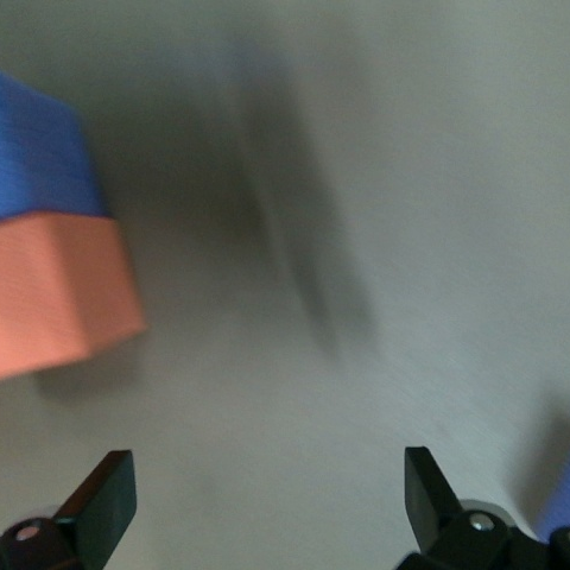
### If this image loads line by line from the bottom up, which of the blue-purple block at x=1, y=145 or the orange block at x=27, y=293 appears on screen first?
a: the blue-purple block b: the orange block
b

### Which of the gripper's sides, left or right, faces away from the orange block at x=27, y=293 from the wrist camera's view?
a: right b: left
a

